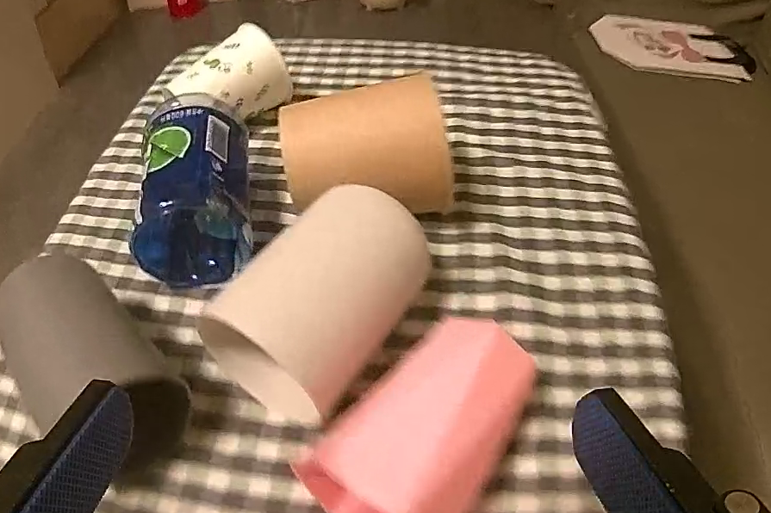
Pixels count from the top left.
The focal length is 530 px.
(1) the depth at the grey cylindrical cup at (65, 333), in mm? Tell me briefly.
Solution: Measured from the camera, the grey cylindrical cup at (65, 333) is 197 millimeters away.
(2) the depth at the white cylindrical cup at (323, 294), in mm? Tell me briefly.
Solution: Measured from the camera, the white cylindrical cup at (323, 294) is 215 millimeters away.
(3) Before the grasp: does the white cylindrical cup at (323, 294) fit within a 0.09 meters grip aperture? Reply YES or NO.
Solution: YES
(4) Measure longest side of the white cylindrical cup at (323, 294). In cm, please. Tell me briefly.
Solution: The longest visible dimension of the white cylindrical cup at (323, 294) is 11.9 centimeters.
